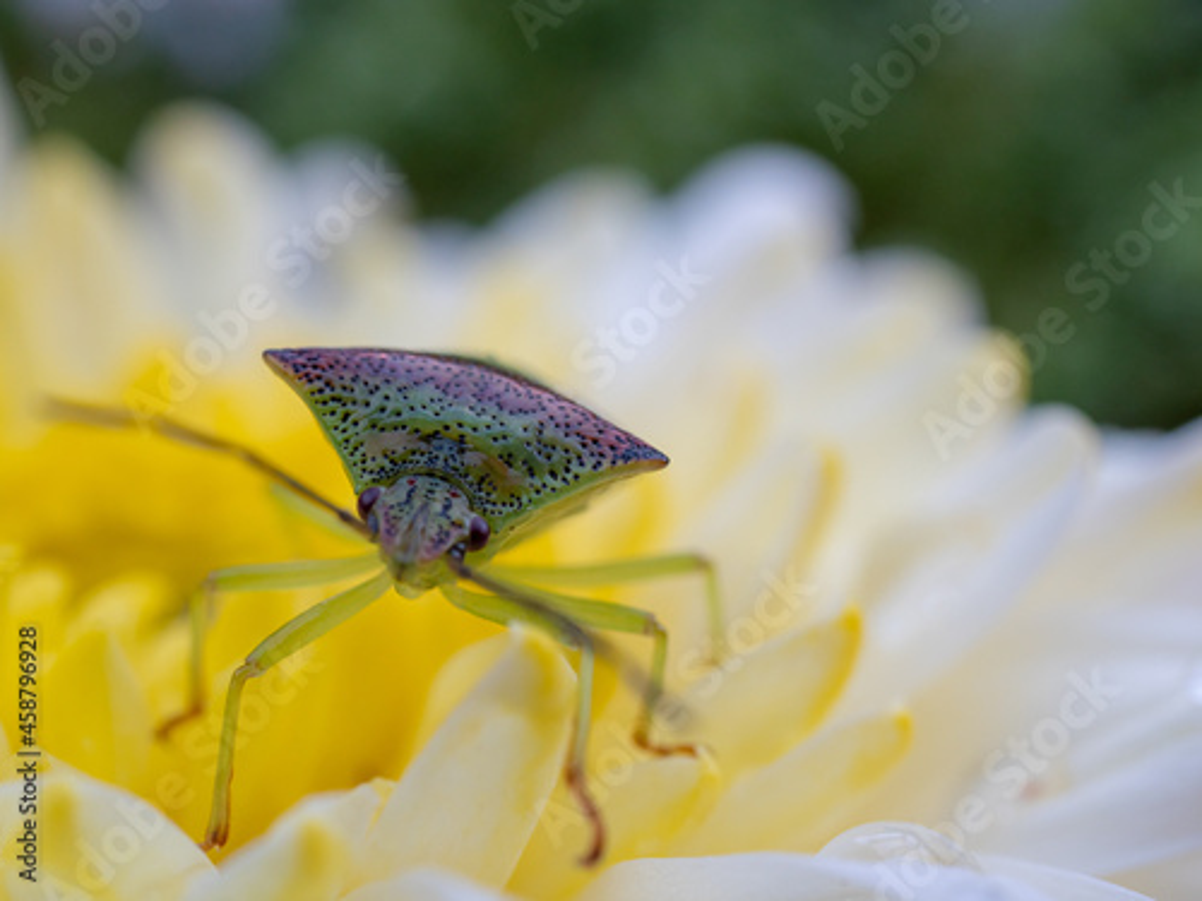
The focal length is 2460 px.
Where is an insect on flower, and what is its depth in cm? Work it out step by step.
Pixel: (443, 522)
Opposite edges: (58, 412), (717, 589)
Apparent size = sqrt((717 - 58)**2 + (589 - 412)**2) = 682 px
True size ~ 1.3 cm
Distance from the camera = focal length * true size / apparent size = 2460 * 1.3 / 682 = 4.7 cm
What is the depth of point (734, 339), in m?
0.065
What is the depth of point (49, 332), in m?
0.064
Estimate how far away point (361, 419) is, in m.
0.047
